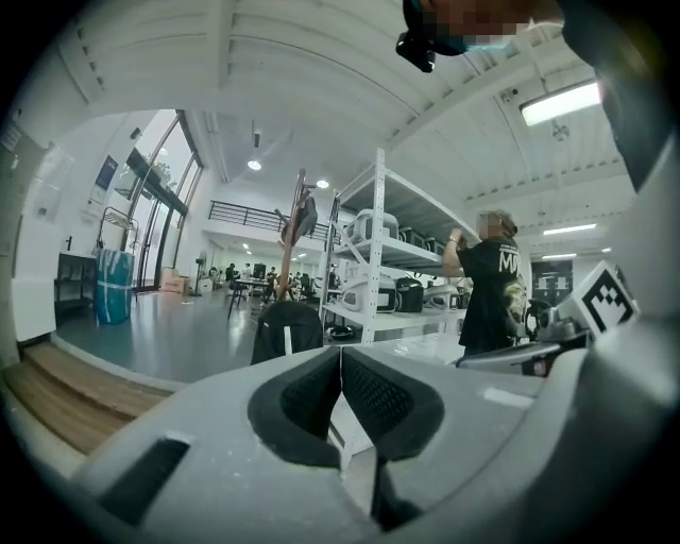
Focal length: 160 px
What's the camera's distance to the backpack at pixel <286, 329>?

0.600 m

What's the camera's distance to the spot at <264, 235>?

5.921 m

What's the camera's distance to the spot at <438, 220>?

1.307 m

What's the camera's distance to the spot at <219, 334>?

1.846 m

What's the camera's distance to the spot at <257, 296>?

3.839 m

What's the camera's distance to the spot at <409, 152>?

1.724 m

